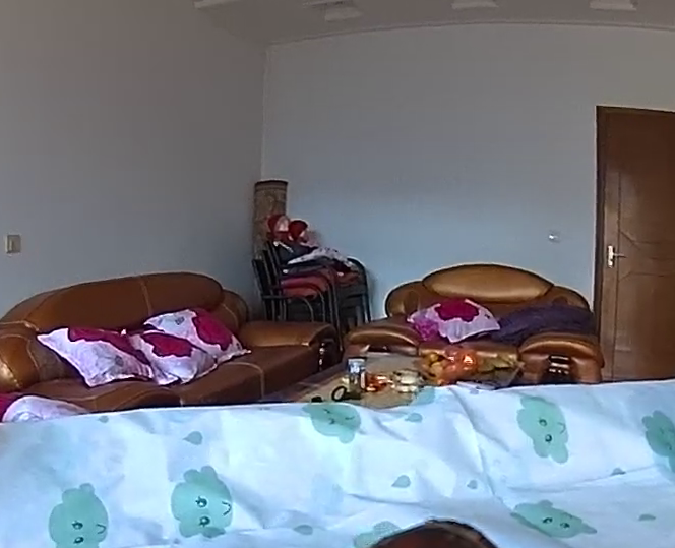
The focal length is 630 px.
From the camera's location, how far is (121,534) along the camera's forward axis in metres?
0.377

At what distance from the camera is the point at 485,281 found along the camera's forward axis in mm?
4102

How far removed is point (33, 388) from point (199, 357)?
2.895 ft

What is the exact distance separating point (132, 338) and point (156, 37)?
7.049ft

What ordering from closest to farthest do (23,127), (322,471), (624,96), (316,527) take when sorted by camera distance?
(316,527) < (322,471) < (23,127) < (624,96)

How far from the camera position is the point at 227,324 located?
372.0 cm

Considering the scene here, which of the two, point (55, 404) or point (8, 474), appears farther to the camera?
point (55, 404)

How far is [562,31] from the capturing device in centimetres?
431.3

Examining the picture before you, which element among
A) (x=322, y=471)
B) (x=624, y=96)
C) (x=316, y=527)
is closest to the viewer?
(x=316, y=527)

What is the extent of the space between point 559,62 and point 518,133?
0.666 meters

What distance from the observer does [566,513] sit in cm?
38.7

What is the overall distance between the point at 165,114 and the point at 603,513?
397.5cm

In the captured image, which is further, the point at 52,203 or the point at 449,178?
the point at 449,178

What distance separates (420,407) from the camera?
1.584ft

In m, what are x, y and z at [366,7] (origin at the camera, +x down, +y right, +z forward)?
(-2.013, 0.149, 4.355)

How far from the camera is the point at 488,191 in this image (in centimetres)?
447.5

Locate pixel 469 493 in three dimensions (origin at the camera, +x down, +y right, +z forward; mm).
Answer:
(162, 98, 434)

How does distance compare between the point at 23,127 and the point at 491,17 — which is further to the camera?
the point at 491,17

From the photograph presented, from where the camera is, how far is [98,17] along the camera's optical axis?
3264 mm

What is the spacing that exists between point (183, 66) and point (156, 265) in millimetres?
1421

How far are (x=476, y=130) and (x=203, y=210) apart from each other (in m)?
2.036

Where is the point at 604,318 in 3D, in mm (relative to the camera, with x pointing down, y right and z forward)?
(262, 1906, 4194)

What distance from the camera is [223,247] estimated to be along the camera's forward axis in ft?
14.778
